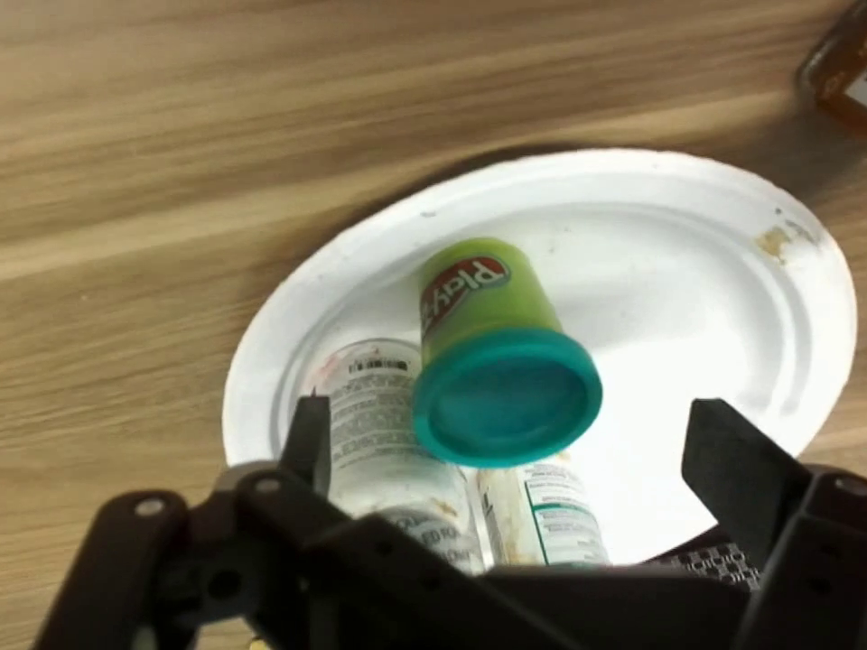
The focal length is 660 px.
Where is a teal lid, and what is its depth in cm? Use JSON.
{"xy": [508, 396], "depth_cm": 17.7}
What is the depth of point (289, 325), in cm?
20.2
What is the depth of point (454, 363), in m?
0.17
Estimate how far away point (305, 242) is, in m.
0.21
